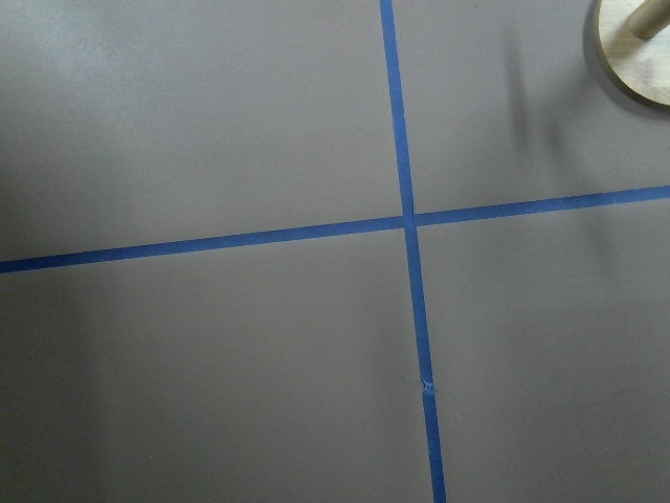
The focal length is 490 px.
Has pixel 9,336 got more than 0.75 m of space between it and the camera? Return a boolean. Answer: False
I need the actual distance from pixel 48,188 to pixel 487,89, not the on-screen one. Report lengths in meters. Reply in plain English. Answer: The vector from pixel 48,188 to pixel 487,89 has a length of 0.37 m.
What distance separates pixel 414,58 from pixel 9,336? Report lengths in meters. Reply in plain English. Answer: Taking depth into account, pixel 414,58 and pixel 9,336 are 0.41 m apart.
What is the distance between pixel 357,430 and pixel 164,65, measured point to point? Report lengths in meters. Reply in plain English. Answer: From pixel 357,430 to pixel 164,65 it is 0.34 m.
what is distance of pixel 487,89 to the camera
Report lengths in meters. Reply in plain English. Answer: The distance between the lens and pixel 487,89 is 0.38 m.
